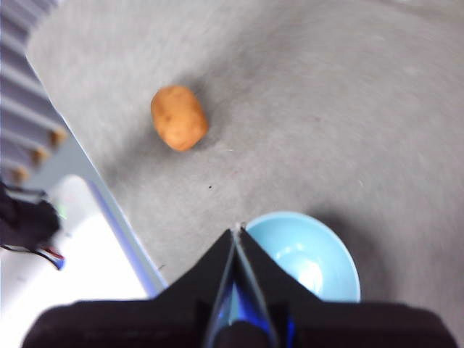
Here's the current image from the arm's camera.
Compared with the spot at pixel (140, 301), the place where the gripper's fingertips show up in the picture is higher.
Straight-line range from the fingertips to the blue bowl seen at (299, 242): 7 inches.
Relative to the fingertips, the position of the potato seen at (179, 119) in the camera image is higher.
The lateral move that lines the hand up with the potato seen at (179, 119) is 3 inches left.
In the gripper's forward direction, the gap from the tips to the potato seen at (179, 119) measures 10 inches.
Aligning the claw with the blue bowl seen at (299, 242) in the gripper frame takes 2 inches right and 4 inches down.
